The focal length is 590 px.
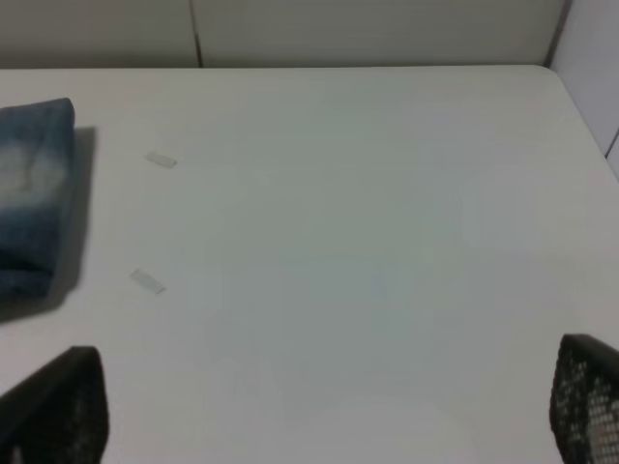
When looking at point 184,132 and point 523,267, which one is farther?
point 184,132

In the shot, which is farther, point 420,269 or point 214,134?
point 214,134

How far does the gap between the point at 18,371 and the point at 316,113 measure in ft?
1.22

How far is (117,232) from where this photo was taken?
0.51 m

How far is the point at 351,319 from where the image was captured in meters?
0.45

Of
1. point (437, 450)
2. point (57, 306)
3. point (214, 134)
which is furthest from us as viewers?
point (214, 134)

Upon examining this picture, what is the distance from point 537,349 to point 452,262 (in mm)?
96

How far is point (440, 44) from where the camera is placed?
683mm

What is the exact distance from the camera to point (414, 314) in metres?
0.46

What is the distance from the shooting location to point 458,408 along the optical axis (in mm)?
408

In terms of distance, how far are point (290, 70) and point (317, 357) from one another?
0.38 metres

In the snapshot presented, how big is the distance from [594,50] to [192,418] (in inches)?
20.97

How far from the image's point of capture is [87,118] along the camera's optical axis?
24.05 inches

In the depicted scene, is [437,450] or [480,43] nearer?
[437,450]

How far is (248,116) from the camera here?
24.49 inches

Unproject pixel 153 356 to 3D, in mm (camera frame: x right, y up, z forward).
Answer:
(-115, -89, 429)

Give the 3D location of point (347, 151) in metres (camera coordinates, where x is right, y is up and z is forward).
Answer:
(0.036, 0.082, 0.587)

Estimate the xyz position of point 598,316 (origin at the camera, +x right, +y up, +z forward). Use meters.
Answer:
(0.223, -0.065, 0.462)

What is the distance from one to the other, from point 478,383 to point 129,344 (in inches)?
10.00

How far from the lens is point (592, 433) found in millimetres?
91

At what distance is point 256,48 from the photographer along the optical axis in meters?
0.68

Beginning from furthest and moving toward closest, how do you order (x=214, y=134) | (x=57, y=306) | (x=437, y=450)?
1. (x=214, y=134)
2. (x=57, y=306)
3. (x=437, y=450)

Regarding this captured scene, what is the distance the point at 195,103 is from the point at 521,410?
0.44m
